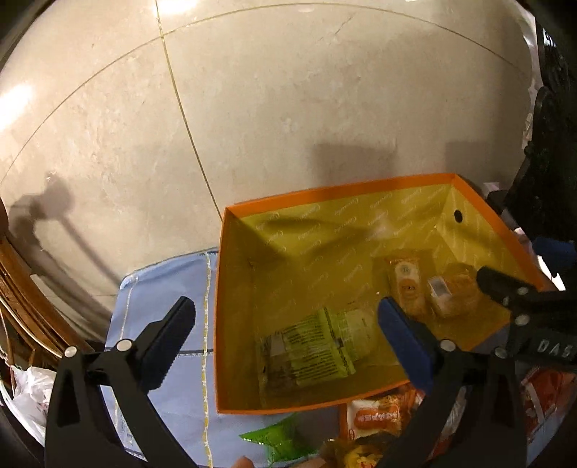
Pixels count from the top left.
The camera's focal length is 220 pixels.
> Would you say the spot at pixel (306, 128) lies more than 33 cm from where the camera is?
No.
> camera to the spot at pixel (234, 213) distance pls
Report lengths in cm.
Roughly 25.9 cm.
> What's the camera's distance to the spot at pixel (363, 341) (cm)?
Roughly 20.0 cm.
